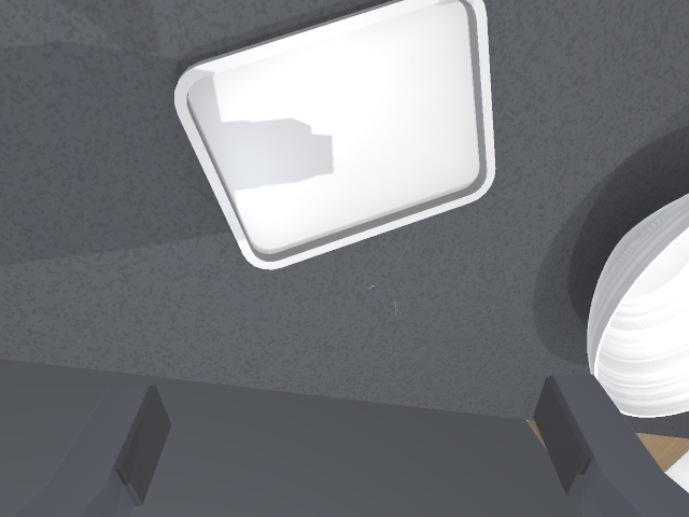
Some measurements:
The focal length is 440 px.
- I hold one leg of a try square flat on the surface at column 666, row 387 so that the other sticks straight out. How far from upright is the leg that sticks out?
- Approximately 58 degrees.
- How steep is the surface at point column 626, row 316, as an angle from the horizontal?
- Approximately 40 degrees.
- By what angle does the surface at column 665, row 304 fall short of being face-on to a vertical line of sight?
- Approximately 39 degrees.
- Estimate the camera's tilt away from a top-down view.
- Approximately 34 degrees.
